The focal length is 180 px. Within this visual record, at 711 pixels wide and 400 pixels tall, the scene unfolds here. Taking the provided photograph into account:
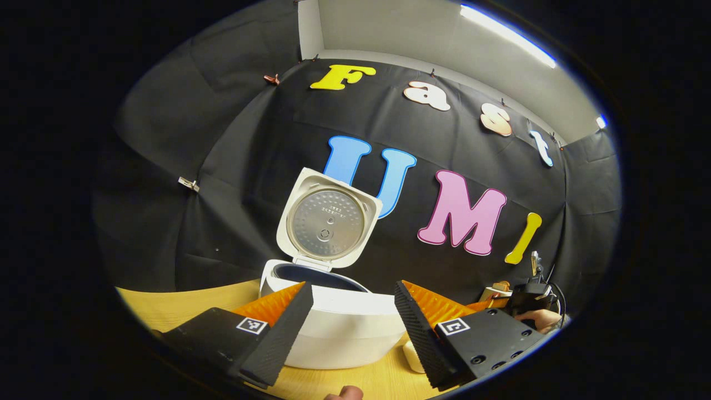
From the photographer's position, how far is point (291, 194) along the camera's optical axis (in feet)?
1.306

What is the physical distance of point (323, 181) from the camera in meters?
0.424

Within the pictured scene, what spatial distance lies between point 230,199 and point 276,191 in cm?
21.5

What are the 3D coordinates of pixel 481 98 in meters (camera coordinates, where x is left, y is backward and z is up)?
(-0.751, -0.664, 0.728)

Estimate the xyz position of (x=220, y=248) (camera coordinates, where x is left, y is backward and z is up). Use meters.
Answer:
(0.548, -0.548, -0.198)

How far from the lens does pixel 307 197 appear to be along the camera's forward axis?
418 mm

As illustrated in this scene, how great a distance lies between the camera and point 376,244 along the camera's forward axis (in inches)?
23.89

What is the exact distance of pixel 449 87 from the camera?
0.704 meters

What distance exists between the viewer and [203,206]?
0.516 m

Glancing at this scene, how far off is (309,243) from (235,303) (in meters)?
0.265

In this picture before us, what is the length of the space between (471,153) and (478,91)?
24.91 inches

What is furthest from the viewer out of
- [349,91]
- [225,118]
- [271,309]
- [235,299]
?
[349,91]

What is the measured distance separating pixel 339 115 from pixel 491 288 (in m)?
1.083

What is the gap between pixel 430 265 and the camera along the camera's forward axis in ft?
1.931

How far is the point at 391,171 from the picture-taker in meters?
0.604

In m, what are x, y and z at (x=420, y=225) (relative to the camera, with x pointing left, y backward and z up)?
(-0.230, -0.591, -0.079)

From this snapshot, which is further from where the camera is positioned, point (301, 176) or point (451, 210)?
point (451, 210)

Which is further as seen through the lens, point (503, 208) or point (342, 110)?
point (342, 110)

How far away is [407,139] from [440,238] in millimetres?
442

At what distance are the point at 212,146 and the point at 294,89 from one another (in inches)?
20.76

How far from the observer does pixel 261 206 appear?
24.66 inches

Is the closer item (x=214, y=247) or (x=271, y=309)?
(x=271, y=309)

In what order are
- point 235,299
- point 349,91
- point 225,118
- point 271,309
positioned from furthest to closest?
point 349,91 > point 225,118 > point 235,299 > point 271,309
